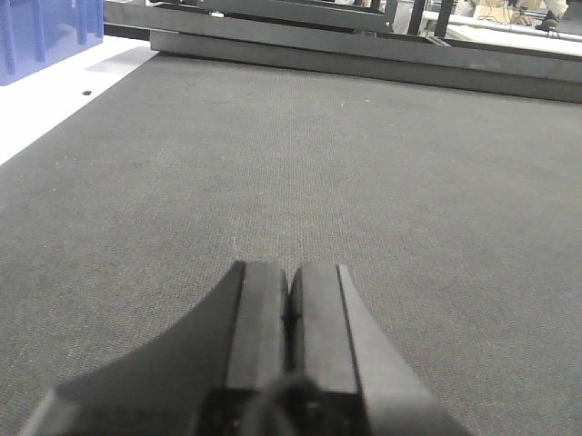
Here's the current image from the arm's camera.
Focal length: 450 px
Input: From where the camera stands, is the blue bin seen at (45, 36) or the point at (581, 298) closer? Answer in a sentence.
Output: It's the point at (581, 298).
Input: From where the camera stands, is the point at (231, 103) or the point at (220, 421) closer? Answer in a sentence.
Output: It's the point at (220, 421).
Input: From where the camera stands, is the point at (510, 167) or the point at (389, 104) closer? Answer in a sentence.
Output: It's the point at (510, 167).
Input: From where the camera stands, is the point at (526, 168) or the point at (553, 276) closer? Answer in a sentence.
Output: It's the point at (553, 276).
